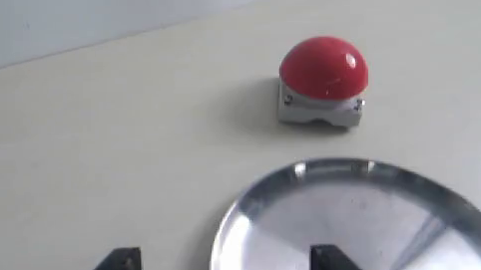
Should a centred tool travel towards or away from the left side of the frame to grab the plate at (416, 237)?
away from
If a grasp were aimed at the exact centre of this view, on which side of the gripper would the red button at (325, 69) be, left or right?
right
